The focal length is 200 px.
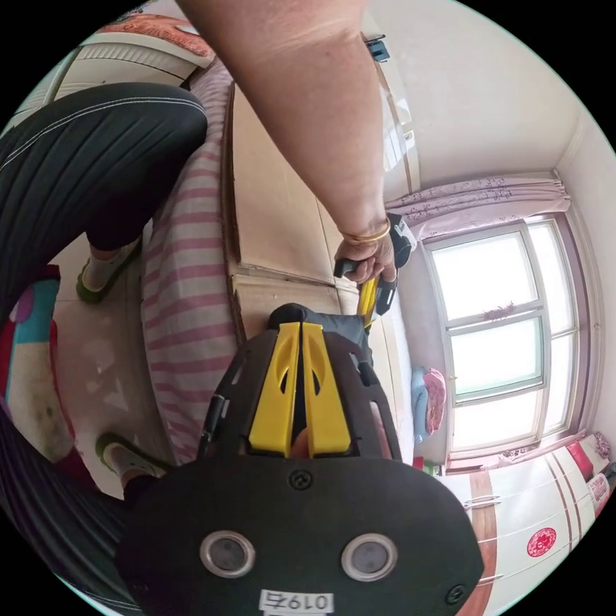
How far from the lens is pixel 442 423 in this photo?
8.191 feet

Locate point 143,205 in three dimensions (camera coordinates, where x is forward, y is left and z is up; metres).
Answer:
(0.341, 0.389, 0.257)

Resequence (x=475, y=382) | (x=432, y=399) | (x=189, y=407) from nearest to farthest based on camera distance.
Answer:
(x=189, y=407), (x=432, y=399), (x=475, y=382)

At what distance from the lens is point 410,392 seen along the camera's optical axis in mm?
2087

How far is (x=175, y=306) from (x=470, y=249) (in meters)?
3.762

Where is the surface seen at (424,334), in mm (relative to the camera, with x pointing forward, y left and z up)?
(2726, -1783, -374)

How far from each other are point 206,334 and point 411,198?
10.572ft

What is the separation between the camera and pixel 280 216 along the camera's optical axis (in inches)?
15.35

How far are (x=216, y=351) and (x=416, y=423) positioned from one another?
8.821ft

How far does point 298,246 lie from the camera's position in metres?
0.425

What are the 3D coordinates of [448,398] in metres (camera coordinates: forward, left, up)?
(2.505, -2.251, -1.374)

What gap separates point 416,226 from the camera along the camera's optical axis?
2527 millimetres

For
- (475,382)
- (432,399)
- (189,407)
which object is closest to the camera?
(189,407)

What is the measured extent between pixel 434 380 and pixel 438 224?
2.112 metres

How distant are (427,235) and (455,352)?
1.869 meters

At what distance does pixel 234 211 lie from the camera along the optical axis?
28.2cm

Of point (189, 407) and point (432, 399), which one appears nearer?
point (189, 407)

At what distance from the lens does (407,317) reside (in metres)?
2.835

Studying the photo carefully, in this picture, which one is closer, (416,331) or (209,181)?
(209,181)

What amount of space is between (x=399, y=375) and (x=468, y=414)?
8.840 feet

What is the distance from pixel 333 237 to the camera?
65.1 cm

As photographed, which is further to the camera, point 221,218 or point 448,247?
point 448,247

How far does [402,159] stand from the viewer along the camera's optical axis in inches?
72.14
